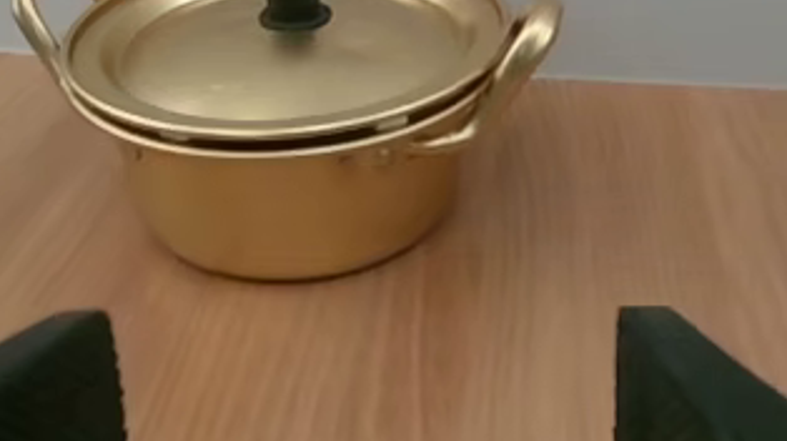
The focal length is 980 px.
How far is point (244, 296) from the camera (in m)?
0.354
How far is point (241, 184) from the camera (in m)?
0.328
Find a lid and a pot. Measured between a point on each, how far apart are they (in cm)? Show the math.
Lid: at (259, 43), depth ~ 36.0 cm
Pot: at (291, 98), depth ~ 32.9 cm
Difference across the image ~ 2.7 cm
Depth difference = 36.0 - 32.9 = 3.1 cm
Total distance = sqrt(difference across the image**2 + depth difference**2) = sqrt(2.7**2 + 3.1**2) = 4.1 cm
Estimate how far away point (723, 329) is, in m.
0.338
